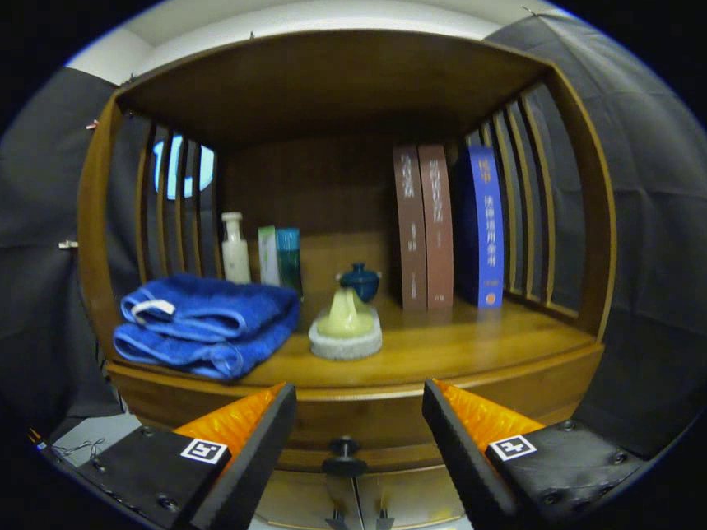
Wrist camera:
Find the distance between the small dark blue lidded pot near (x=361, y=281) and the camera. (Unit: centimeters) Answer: 40
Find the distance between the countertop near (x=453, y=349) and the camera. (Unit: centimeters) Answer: 23
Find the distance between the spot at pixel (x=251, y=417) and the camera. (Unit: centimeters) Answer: 9
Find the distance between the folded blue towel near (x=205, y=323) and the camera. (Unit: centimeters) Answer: 22
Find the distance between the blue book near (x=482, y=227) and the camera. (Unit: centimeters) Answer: 33
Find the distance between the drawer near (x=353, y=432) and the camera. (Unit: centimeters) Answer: 17
